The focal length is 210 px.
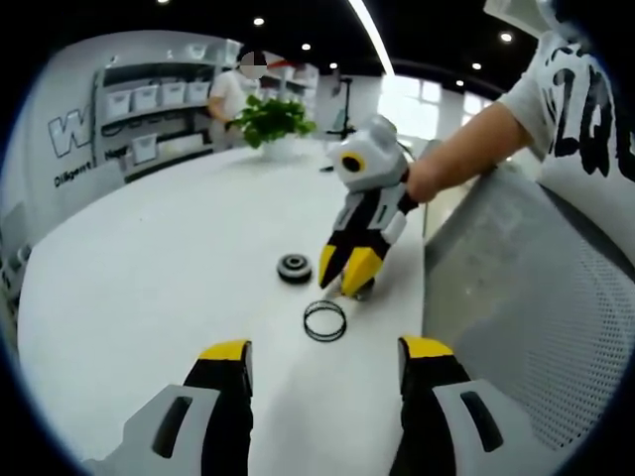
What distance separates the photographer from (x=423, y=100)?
3.49 meters

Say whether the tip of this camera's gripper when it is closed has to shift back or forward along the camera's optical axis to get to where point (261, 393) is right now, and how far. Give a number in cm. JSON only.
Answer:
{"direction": "forward", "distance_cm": 2.1}

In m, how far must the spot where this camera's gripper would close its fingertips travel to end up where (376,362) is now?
0.09

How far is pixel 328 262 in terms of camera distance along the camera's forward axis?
23.0 centimetres

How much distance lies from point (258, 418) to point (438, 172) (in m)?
0.35

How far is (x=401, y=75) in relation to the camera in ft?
11.08

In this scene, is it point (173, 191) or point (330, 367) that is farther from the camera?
point (173, 191)

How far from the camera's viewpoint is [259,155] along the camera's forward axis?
102.6 cm

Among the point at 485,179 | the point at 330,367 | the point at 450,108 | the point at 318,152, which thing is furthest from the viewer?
the point at 450,108

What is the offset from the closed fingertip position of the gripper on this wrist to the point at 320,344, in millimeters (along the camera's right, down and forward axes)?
(-5, 36, 68)

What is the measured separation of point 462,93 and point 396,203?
5.42 meters

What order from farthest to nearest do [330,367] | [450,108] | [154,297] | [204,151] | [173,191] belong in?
[450,108]
[204,151]
[173,191]
[154,297]
[330,367]

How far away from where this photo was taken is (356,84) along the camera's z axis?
374.9cm

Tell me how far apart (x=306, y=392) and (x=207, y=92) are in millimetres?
2766

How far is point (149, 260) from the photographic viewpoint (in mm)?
258

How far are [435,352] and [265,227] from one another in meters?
0.33

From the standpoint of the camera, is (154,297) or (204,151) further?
(204,151)

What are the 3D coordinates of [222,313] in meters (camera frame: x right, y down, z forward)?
(-0.107, 0.075, 0.202)

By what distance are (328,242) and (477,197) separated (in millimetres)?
247

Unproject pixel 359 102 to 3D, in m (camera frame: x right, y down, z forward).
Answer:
(0.833, -3.167, 3.873)

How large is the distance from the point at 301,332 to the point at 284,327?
1.8 centimetres

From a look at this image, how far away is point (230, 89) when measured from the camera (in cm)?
111.5

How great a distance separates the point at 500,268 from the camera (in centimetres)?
17.9

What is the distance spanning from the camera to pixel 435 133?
3.69 m

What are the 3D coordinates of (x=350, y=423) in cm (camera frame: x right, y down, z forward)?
(2.2, 13.9, 11.9)

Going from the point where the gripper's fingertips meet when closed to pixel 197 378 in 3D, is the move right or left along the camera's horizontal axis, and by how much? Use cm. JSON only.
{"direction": "left", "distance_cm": 5.5}

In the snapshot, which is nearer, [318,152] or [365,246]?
[365,246]
